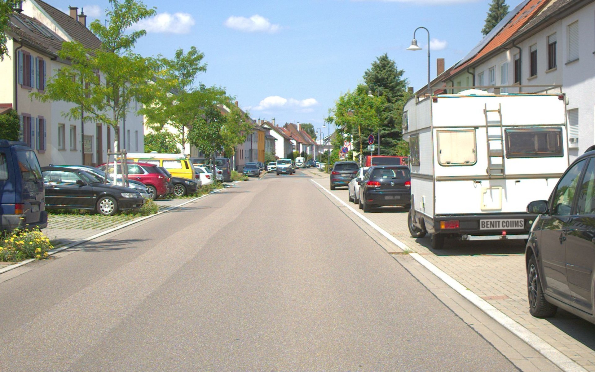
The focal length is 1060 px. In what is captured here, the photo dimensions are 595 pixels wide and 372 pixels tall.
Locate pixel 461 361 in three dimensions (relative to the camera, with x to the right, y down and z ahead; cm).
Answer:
(129, 138, 824)

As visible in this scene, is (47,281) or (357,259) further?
(357,259)

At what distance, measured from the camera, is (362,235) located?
22321 millimetres

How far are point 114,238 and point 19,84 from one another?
2666cm

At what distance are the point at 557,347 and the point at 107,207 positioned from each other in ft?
80.5

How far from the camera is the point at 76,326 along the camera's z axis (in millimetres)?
10170

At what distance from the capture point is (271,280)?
13.9 meters

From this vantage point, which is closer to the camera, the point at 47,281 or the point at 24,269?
the point at 47,281

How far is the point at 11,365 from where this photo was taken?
26.8 ft

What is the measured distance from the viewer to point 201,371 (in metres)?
7.89

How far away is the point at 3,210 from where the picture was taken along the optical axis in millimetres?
18857

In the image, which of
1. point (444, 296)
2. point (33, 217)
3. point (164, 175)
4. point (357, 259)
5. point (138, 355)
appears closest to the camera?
point (138, 355)

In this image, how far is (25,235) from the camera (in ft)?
57.0

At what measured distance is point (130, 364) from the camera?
817 centimetres

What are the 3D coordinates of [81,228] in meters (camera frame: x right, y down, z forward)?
(-5.16, 1.10, 25.56)

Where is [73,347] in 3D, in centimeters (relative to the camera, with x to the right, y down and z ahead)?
(-185, 138, 888)

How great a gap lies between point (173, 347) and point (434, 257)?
8860 mm

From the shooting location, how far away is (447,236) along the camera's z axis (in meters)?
18.3

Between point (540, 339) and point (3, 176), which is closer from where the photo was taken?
point (540, 339)

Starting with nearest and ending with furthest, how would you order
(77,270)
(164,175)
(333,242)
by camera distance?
(77,270) < (333,242) < (164,175)

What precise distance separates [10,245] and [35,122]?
32515 millimetres

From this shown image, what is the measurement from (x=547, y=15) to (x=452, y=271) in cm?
3378

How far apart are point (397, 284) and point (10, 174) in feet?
28.0
